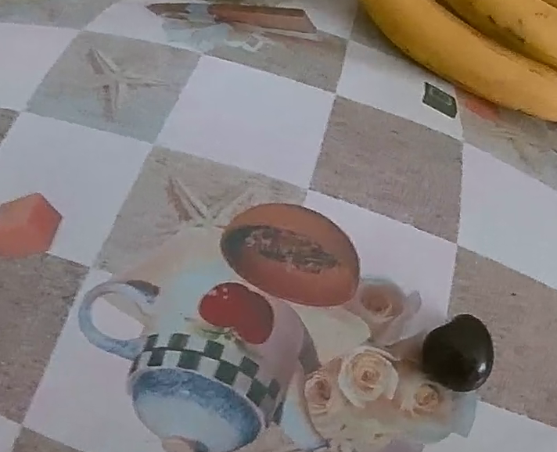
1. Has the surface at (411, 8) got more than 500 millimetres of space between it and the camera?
No.
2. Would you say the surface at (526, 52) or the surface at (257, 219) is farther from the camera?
surface at (526, 52)
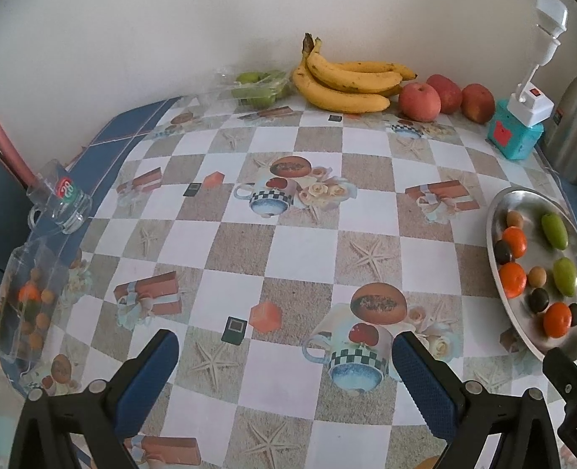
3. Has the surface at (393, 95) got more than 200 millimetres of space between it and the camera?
Yes.
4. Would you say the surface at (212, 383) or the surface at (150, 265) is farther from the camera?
surface at (150, 265)
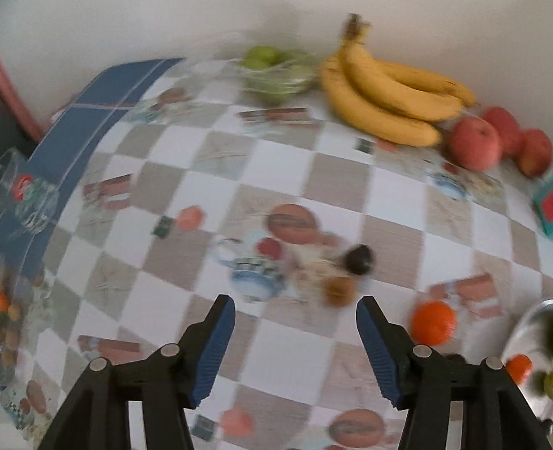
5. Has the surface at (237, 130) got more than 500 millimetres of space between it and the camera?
No.
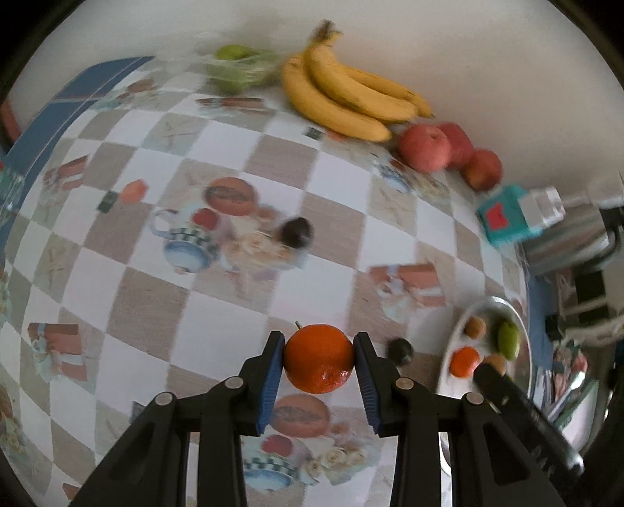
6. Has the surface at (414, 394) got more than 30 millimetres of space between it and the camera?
Yes.
